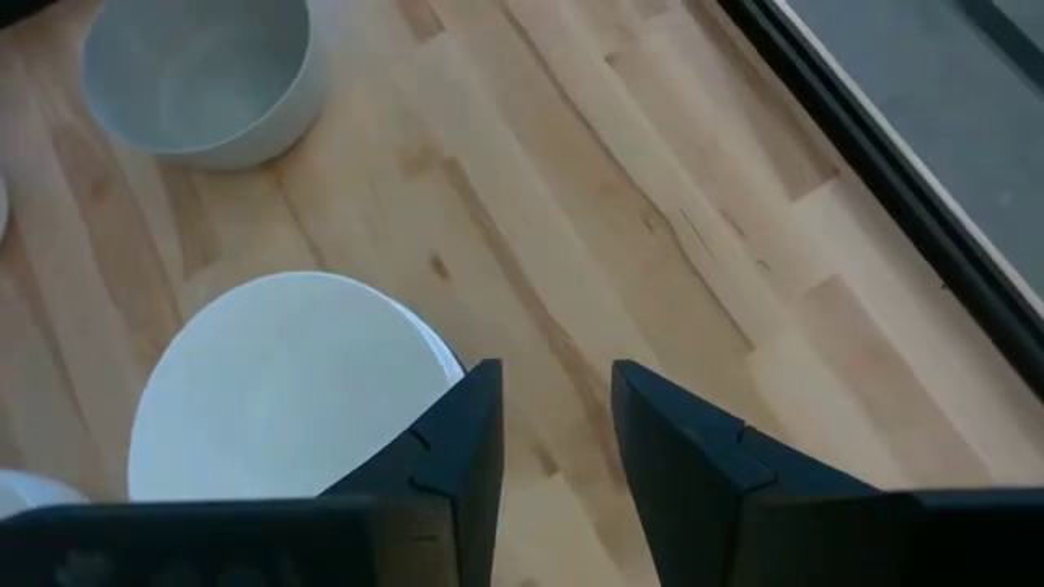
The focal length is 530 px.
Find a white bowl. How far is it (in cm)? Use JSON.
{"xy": [204, 75], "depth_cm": 41.1}
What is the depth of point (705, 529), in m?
0.068
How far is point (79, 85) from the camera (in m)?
0.422
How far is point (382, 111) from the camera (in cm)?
39.8
